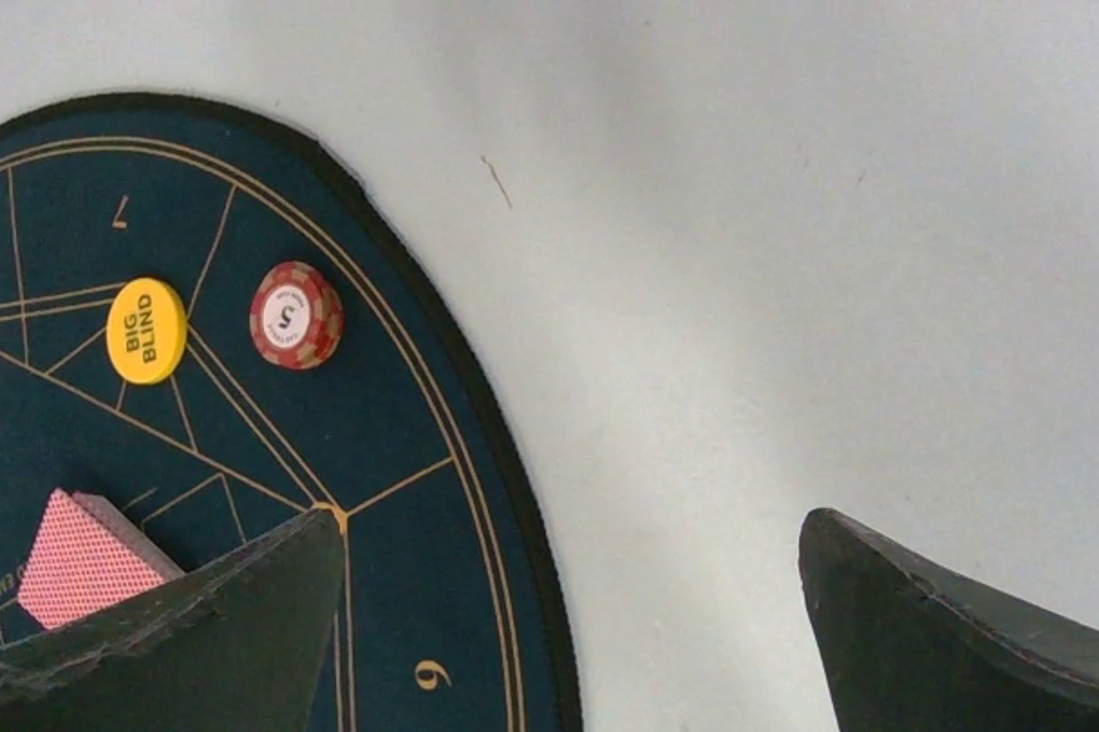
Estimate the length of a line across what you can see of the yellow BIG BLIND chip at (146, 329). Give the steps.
Real size ≈ 5.2 cm
Opposite edges: (135, 384), (158, 278)
Size in the image = √((158 - 135)² + (384 - 278)²) = 108 px
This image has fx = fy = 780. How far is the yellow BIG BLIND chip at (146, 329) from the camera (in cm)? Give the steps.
Depth = focal length × real size / size in the image = 780 × 5.2 / 108 = 37.6 cm
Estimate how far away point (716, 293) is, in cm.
26.7
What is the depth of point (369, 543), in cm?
31.9
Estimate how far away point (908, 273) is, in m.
0.24
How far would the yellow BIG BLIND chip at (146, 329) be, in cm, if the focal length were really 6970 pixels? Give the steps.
Depth = focal length × real size / size in the image = 6970 × 5.2 / 108 = 335.6 cm
